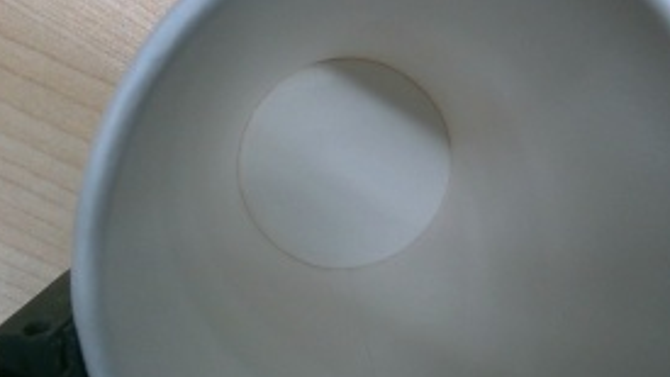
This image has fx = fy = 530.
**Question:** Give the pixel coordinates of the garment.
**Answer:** Not visible

**Question:** So how far is point (629, 47) from point (369, 156)? Give it in cm.
**Answer:** 8.1

**Question:** Find a single white cup and give the pixel.
**Answer:** (347, 161)

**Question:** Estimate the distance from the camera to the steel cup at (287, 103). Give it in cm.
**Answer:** Steel cup not visible

**Question:** Looking at this photo, what's the depth of point (25, 74)? Give it in cm.
**Answer:** 14.8

